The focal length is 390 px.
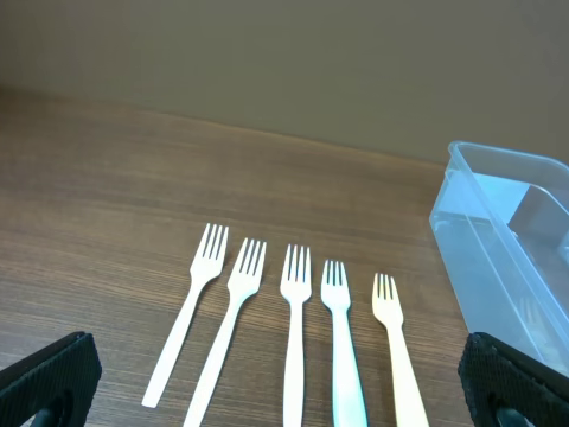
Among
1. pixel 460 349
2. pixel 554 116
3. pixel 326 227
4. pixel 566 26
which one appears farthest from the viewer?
pixel 554 116

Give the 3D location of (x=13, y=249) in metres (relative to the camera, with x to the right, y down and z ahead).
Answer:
(-0.236, 0.031, 0.332)

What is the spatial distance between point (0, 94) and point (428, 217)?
2.161 feet

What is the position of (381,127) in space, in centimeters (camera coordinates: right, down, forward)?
(15.0, -13.4, 60.0)

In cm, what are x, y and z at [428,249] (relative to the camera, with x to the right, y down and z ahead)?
(15.9, 4.0, 42.5)

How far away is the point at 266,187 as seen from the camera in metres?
0.48

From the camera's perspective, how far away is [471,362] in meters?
0.09

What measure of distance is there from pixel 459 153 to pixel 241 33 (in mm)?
342

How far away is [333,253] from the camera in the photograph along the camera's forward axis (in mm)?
395

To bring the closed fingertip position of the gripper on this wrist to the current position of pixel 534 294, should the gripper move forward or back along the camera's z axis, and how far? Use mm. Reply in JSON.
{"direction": "forward", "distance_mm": 148}

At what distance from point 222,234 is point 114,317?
0.434 ft

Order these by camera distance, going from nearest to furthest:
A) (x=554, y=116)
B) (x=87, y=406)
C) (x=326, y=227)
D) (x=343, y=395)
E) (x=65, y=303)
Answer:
1. (x=87, y=406)
2. (x=343, y=395)
3. (x=65, y=303)
4. (x=326, y=227)
5. (x=554, y=116)

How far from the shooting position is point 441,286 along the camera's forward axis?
1.238ft

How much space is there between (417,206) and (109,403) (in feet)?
1.32

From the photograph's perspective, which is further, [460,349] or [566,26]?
[566,26]

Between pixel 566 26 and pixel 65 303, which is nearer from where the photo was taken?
pixel 65 303

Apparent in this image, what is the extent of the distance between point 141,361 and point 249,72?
44.4 centimetres

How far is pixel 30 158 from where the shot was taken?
45.6cm

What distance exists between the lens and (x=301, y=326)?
1.015 ft

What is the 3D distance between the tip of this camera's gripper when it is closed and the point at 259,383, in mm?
189

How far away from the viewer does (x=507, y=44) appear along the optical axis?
0.52 metres

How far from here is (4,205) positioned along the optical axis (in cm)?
37.7

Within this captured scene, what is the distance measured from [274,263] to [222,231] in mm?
66

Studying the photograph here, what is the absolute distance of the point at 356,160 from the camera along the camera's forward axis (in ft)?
1.92

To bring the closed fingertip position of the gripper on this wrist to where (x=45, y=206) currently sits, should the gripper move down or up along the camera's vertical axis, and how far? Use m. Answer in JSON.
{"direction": "up", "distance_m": 0.041}

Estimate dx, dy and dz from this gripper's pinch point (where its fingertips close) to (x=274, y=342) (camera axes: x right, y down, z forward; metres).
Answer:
(-0.006, 0.065, 0.200)

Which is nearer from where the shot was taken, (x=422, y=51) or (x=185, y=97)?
(x=422, y=51)
